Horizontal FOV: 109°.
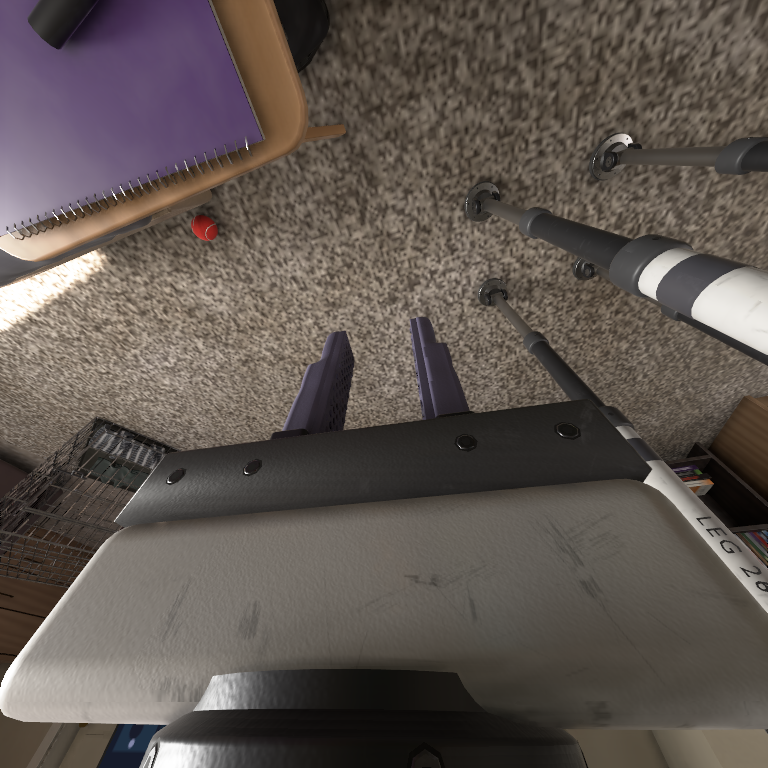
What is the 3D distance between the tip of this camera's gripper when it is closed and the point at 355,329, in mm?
934

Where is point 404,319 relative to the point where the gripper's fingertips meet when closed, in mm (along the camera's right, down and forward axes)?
(79, -220, 882)

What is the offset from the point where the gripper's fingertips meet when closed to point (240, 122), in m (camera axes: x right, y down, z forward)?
(-0.109, -0.178, 0.059)

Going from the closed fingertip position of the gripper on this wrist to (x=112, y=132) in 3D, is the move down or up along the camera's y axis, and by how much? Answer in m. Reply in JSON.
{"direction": "up", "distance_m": 0.174}

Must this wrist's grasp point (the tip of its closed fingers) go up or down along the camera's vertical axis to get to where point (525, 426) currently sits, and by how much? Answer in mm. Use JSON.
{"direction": "down", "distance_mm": 33}

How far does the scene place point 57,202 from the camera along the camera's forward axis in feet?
0.797

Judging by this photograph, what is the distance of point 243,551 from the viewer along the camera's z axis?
4.9 centimetres

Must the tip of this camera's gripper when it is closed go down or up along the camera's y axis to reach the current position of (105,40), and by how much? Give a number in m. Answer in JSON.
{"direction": "up", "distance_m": 0.209}

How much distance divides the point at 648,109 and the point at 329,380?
1.118 metres

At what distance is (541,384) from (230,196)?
53.17 inches

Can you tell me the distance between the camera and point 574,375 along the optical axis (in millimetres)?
541

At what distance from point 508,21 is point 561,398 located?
4.042 ft

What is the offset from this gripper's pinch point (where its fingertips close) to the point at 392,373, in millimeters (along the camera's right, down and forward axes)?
(39, -22, 1040)

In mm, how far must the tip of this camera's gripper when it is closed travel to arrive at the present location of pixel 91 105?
291

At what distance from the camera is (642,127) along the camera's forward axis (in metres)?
0.699

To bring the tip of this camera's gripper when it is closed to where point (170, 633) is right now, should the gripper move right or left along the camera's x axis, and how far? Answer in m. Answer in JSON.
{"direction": "left", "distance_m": 0.031}

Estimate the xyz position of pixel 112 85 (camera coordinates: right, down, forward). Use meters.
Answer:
(-0.198, -0.217, 0.198)

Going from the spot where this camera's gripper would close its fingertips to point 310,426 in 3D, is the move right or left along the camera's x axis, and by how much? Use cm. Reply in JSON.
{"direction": "left", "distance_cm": 2.3}

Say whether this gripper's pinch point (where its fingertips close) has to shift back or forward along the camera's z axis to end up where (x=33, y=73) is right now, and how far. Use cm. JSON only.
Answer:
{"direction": "forward", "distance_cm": 4.4}

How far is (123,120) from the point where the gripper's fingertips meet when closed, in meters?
0.274
